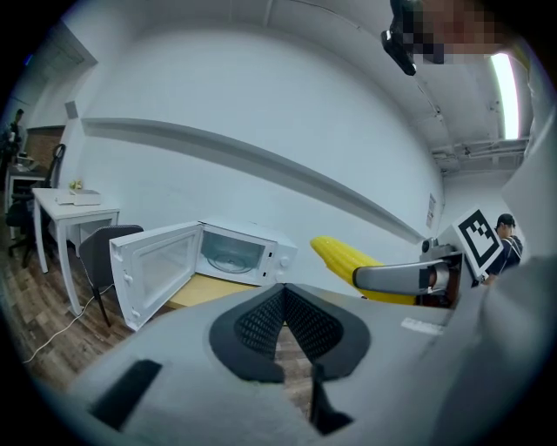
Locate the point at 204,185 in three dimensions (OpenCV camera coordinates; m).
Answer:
(-0.576, -0.279, 0.898)

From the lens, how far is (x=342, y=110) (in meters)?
0.896

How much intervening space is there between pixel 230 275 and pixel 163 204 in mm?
829

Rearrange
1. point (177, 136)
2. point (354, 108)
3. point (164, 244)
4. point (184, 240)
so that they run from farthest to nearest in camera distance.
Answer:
point (354, 108), point (177, 136), point (184, 240), point (164, 244)

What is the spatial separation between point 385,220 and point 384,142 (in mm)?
893

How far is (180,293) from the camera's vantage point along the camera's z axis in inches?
15.70

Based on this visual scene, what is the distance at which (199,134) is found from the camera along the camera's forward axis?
0.783 meters

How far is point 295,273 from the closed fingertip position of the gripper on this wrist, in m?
1.110

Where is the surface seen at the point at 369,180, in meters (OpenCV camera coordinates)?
(0.810, -0.373, 1.030)

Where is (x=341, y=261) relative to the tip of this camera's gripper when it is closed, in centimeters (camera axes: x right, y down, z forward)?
(6.6, -0.5, 3.6)

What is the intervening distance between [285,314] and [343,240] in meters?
1.282

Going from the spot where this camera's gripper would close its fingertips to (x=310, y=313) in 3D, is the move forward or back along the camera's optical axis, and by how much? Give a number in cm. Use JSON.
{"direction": "back", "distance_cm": 4.0}

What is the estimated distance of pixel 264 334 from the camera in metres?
0.071

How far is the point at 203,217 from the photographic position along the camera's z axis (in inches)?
36.16

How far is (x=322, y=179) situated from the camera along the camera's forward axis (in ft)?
3.388

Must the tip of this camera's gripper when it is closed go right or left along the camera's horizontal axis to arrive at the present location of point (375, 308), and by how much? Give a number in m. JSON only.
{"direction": "right", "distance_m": 0.046}

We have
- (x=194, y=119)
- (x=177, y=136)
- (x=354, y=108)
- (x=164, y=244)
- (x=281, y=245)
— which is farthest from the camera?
(x=354, y=108)

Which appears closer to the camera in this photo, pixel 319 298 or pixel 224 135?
pixel 319 298

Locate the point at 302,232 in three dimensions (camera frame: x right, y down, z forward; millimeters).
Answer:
(191, 88, 1106)

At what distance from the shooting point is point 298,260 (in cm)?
112.3

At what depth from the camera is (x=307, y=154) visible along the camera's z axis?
0.877m

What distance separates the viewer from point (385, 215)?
127.1cm

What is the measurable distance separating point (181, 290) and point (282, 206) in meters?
0.851

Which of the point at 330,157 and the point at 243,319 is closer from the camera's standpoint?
the point at 243,319

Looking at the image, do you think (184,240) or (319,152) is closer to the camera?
(184,240)

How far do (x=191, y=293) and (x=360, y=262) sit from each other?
0.576m

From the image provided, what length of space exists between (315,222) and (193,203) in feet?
3.303
